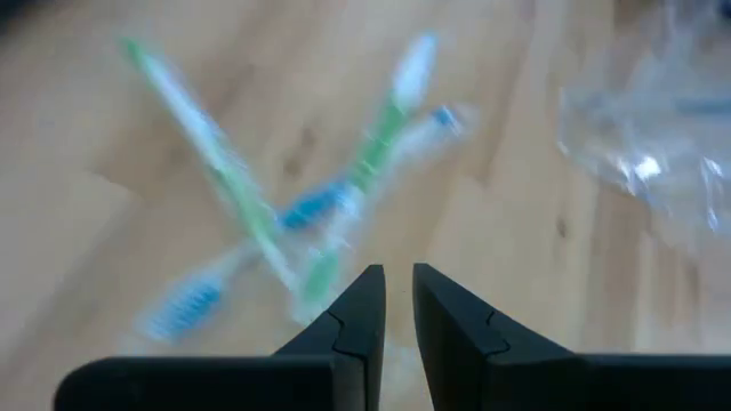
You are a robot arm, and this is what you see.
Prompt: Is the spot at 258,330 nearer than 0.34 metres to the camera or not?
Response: yes

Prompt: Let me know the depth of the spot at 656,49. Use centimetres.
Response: 32.1 centimetres

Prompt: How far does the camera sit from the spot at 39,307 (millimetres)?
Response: 135 millimetres

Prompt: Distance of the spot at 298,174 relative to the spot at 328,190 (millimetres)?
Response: 19 millimetres

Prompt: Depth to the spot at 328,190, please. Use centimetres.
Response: 17.6 centimetres

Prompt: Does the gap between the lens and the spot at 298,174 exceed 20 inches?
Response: no

